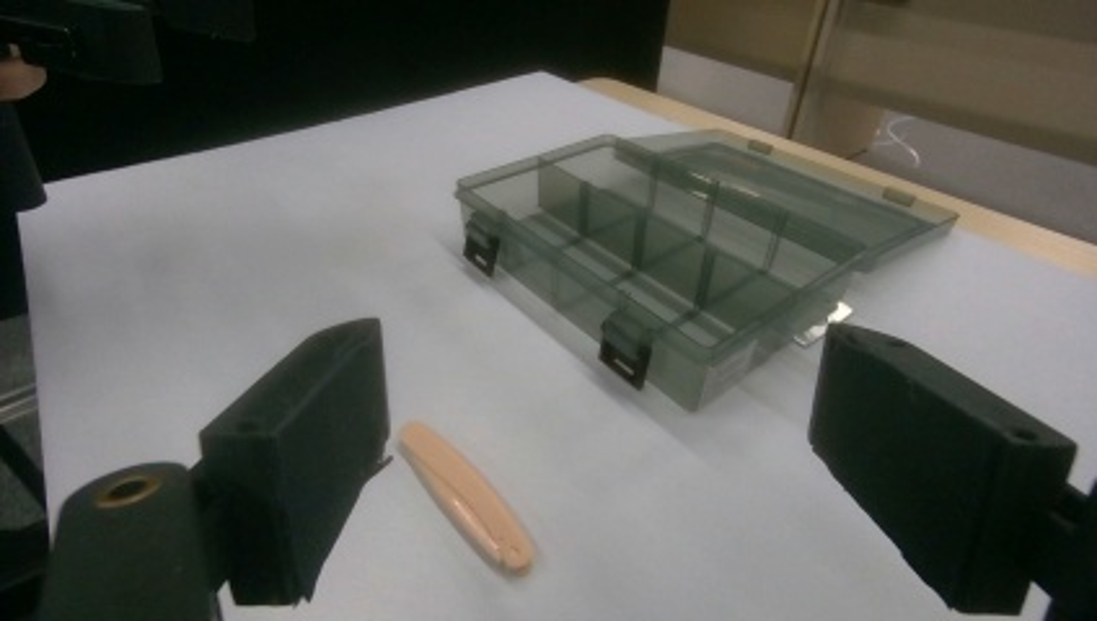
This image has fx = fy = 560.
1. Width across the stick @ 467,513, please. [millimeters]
18 mm
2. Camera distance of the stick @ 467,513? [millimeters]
207 mm
